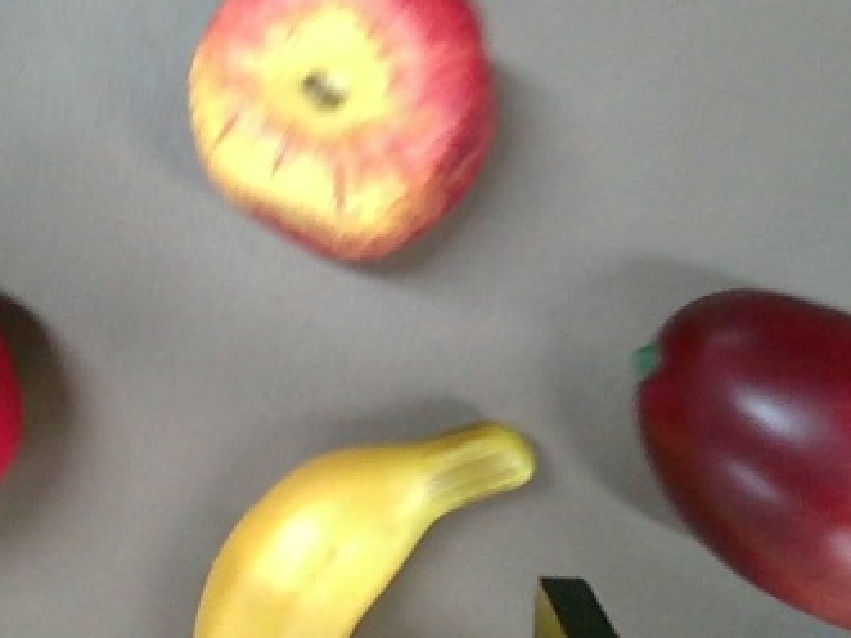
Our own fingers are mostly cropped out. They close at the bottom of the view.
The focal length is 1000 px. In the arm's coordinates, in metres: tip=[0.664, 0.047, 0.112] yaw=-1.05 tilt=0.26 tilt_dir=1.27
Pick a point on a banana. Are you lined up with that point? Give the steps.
Banana: pixel (322, 546)
Where the gripper would land: (315, 551)
Gap right in the image ~ 0.002 m
Gap up in the image ~ 0.001 m
Image right, in the arm's axes = (cos(yaw), sin(yaw)) = (cos(-1.05), sin(-1.05)) = (0.498, -0.867)
Image up, in the arm's axes = (-sin(yaw), cos(yaw)) = (0.867, 0.498)
Move = gap right * image right + gap up * image up = 0.002 * (0.498, -0.867) + 0.001 * (0.867, 0.498) = (0.002, -0.001) m
Goal = tip + move = (0.664, 0.047) + (0.002, -0.001) = (0.666, 0.046) m
Distance to move = sqrt(0.002**2 + (-0.001)**2) = 0.002 m
Lined up (within 0.02 m)? 0.002 < 0.02, so yes
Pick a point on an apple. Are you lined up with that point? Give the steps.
Apple: pixel (338, 83)
Where the gripper would land: (315, 551)
Gap right in the image ~ 0.013 m
Gap up in the image ~ 0.102 m
Image right, in the arm's axes = (cos(yaw), sin(yaw)) = (cos(-1.05), sin(-1.05)) = (0.498, -0.867)
Image up, in the arm's axes = (-sin(yaw), cos(yaw)) = (0.867, 0.498)
Move = gap right * image right + gap up * image up = 0.013 * (0.498, -0.867) + 0.102 * (0.867, 0.498) = (0.095, 0.040) m
Goal = tip + move = (0.664, 0.047) + (0.095, 0.040) = (0.759, 0.087) m
Distance to move = sqrt(0.095**2 + 0.040**2) = 0.103 m
Lined up (within 0.02 m)? 0.103 >= 0.02, so no
